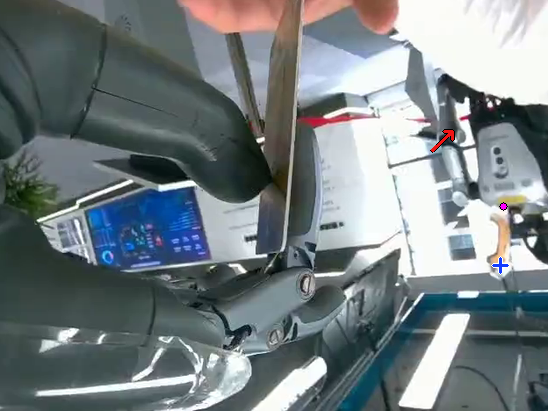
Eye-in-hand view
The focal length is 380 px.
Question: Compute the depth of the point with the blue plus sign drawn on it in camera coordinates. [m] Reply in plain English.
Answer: Close to 1.61 metres.

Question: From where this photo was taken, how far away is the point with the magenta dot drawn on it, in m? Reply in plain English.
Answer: Its depth is about 1.62 metres.

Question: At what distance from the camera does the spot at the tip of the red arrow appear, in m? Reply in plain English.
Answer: The depth is 1.81 metres.

